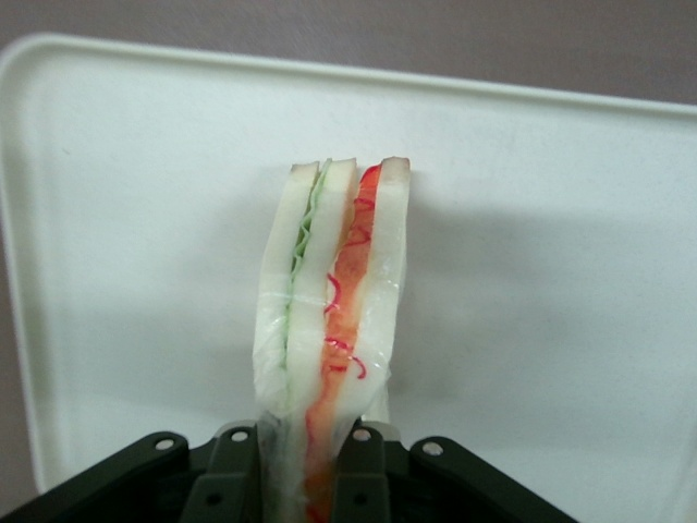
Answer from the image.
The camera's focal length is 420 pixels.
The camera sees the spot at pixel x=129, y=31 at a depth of 7.3 inches.
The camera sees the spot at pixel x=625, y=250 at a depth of 8.0 inches.
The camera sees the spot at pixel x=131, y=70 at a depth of 7.4 inches.
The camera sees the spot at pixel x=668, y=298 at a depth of 8.2 inches.
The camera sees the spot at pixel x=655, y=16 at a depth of 7.0 inches.
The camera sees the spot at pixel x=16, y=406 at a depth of 9.5 inches.
